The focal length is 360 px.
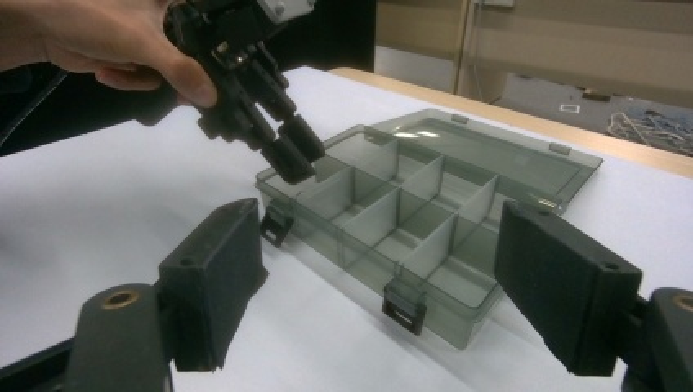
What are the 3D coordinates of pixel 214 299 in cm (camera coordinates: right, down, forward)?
(-2.5, 2.0, 6.8)

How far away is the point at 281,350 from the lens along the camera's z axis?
0.21 meters

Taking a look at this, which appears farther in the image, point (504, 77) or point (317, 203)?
point (504, 77)

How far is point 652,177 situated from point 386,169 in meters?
0.26

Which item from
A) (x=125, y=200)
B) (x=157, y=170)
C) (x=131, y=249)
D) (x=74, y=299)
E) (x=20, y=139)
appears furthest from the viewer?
(x=20, y=139)

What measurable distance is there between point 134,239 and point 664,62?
169.5 centimetres

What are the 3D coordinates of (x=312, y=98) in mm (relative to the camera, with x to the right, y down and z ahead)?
(-48, -143, 525)

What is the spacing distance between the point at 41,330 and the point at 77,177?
19.8 centimetres

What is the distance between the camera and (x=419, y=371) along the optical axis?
19.7 centimetres

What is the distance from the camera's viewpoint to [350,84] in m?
0.57

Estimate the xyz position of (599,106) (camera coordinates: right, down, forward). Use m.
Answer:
(1.475, -0.519, 2.054)

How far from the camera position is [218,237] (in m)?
0.07

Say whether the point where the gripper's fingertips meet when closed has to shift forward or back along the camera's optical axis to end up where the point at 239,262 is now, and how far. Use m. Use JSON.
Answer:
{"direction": "back", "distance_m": 0.032}

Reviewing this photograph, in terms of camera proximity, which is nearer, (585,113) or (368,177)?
(368,177)

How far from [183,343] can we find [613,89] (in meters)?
1.76

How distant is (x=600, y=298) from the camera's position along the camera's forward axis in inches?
2.68

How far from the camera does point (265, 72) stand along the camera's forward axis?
0.888 ft

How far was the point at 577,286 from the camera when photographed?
0.238 feet

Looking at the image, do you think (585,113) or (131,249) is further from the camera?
(585,113)

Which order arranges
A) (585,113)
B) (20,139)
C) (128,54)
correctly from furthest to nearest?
(585,113) > (20,139) > (128,54)

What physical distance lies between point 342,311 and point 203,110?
0.16 meters

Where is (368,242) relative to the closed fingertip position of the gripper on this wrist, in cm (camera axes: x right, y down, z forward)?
(0.8, 2.9, 15.6)

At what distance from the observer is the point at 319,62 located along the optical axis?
123.2 cm

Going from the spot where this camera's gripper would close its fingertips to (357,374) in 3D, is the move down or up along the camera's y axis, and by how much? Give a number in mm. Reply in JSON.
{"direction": "down", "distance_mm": 93}

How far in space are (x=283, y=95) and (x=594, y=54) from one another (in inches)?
61.12

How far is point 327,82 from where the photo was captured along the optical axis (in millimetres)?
577

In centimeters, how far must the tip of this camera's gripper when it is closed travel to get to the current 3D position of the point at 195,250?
5.8
